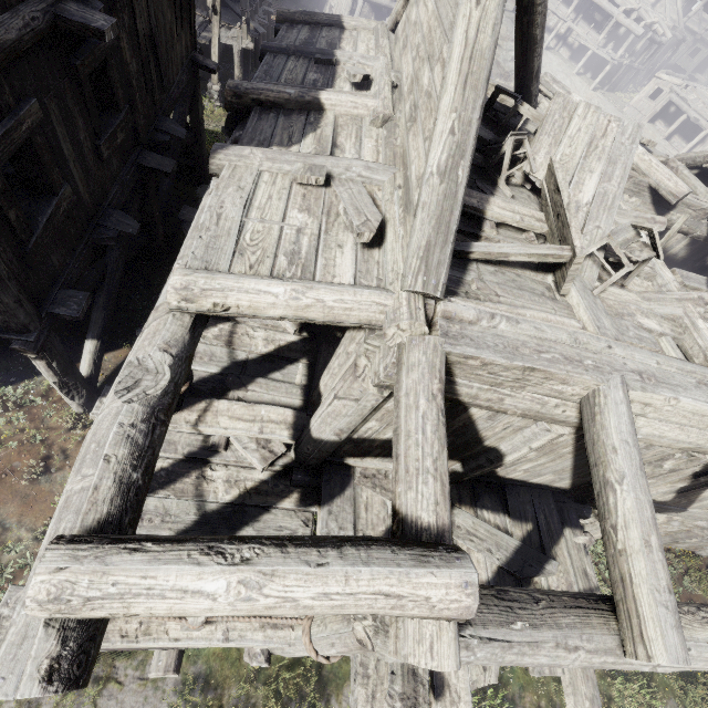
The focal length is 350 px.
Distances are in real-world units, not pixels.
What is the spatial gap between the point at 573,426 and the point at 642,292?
108 inches

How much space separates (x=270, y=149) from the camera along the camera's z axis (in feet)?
14.9

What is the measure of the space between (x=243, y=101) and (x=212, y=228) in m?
3.14

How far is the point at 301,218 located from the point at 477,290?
2215 millimetres

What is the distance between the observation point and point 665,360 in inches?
164

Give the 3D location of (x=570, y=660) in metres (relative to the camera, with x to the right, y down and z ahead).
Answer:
(1.83, 2.60, 3.00)

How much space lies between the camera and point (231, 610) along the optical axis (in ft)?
6.48

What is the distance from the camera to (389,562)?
2.10 m

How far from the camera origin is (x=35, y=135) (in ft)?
14.1

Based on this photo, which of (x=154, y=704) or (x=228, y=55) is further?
(x=228, y=55)

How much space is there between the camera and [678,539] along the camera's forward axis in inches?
345

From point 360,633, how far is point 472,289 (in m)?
3.56

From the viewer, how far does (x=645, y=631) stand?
9.55 feet

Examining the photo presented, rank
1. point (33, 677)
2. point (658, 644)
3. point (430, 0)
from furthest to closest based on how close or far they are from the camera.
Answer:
point (430, 0) → point (658, 644) → point (33, 677)

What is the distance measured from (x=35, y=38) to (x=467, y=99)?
4.76 m

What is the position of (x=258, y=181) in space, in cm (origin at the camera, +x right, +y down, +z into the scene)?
(-120, -215, 443)

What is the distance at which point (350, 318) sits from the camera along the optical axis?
3.48m

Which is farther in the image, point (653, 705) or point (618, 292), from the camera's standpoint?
point (653, 705)

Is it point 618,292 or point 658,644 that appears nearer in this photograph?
point 658,644

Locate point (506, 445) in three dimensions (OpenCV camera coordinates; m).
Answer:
(2.05, 1.23, 4.78)

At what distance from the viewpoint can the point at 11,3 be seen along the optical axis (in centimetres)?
371

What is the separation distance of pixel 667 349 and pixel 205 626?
6.82m

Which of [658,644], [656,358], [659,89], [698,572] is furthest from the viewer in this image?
[659,89]
